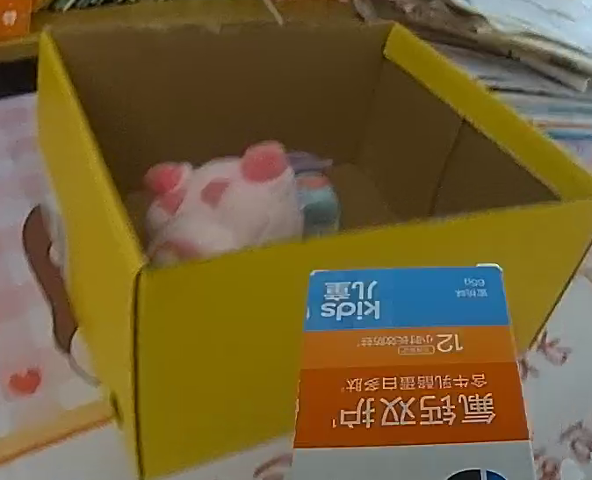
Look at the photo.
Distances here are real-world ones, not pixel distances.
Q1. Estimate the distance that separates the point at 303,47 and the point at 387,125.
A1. About 8.2 cm

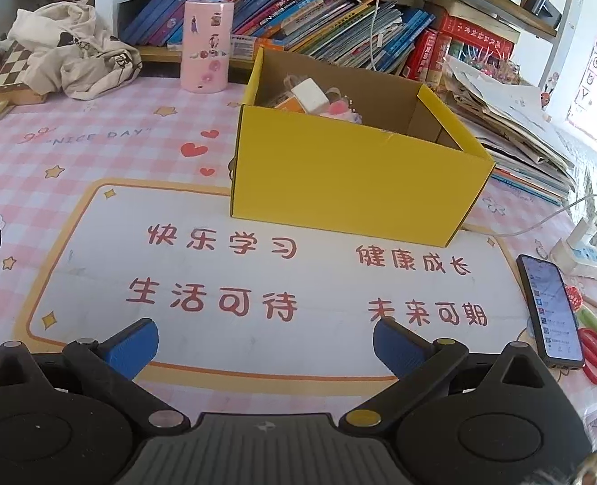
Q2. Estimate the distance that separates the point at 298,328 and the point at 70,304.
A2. About 18.4 cm

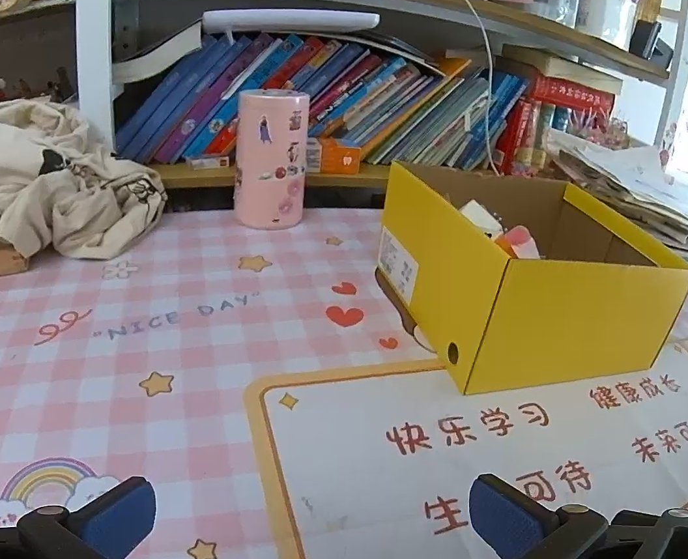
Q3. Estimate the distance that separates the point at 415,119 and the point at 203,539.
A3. About 67.3 cm

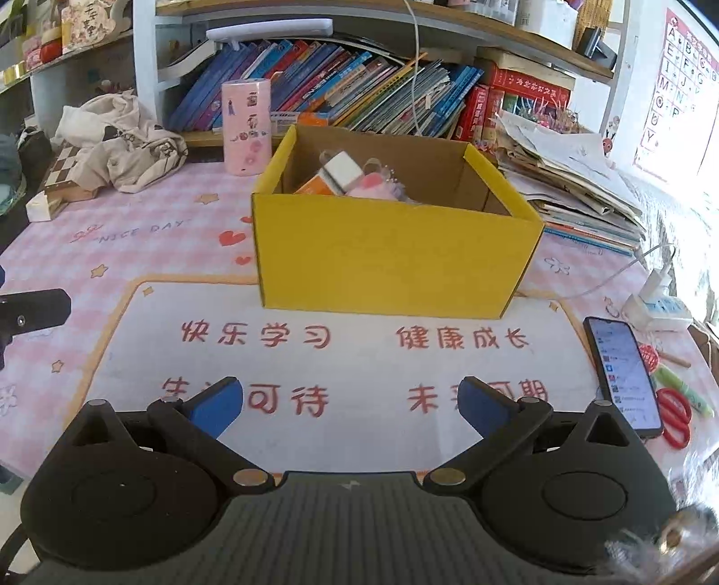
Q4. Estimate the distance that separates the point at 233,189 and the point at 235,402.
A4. About 45.1 cm

